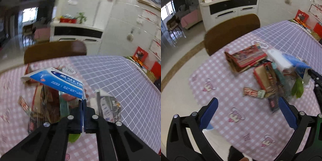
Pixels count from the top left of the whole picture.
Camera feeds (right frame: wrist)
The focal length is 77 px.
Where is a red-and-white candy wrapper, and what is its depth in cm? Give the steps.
Pixel: (253, 93)
Endpoints: (243, 91), (265, 94)
Size in pixels = √((265 - 243)² + (94 - 91)²) = 22 px
Physical size ≈ 7.6 cm
Distance = focal length × physical size / size in pixels = 77 × 7.6 / 22 = 26.6 cm
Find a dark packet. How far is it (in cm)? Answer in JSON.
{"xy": [274, 105], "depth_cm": 22.6}
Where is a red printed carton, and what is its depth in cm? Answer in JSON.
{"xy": [247, 58], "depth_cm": 30.7}
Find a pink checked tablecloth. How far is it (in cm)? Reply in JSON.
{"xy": [235, 123], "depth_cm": 21.6}
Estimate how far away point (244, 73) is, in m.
0.29
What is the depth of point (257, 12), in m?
1.07
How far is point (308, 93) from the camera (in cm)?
28.1
